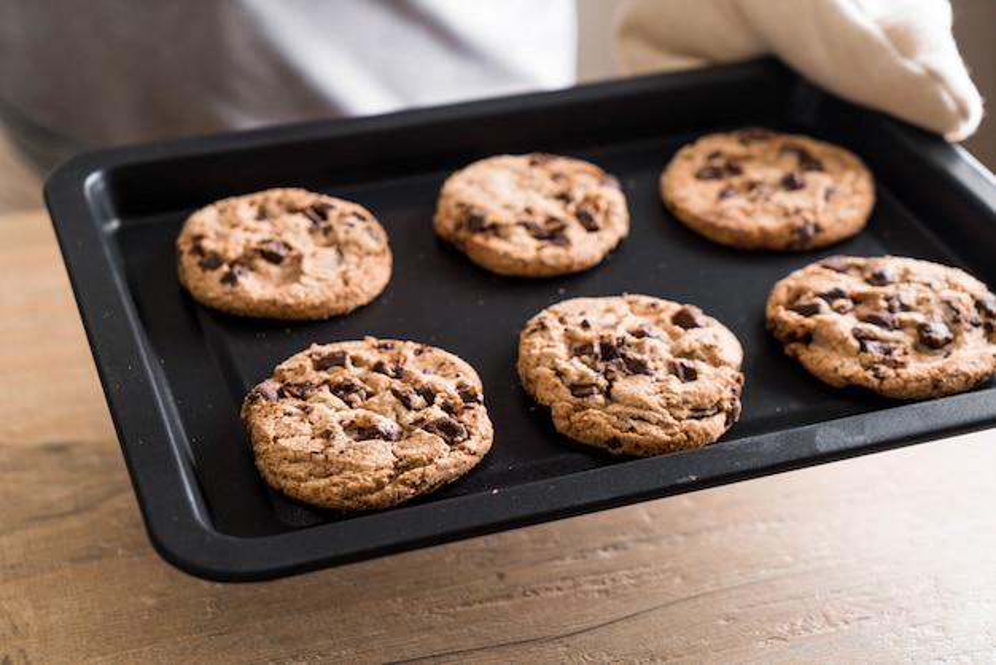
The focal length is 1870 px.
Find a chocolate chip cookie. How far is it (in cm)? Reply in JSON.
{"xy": [366, 423], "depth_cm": 64.6}
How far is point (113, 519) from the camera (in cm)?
68.7
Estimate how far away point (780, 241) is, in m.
0.748
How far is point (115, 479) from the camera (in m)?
0.705
